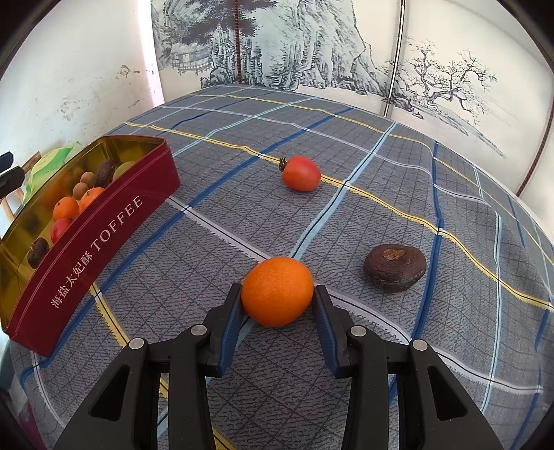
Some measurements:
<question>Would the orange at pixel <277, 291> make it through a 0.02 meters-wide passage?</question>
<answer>No.</answer>
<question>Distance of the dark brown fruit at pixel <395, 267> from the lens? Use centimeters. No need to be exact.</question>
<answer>11</answer>
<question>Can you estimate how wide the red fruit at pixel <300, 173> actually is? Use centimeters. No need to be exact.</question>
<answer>3</answer>
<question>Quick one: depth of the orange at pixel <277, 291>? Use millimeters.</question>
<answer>97</answer>
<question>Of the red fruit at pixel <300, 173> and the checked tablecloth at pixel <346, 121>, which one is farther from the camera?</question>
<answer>checked tablecloth</answer>
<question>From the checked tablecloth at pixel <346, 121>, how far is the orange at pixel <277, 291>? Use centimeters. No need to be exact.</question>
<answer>35</answer>
